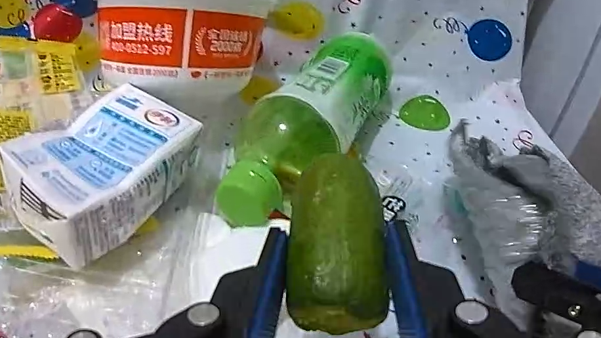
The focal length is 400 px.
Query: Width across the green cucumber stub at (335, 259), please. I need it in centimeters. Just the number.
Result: 2.8
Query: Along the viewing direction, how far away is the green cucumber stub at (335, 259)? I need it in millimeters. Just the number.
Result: 108
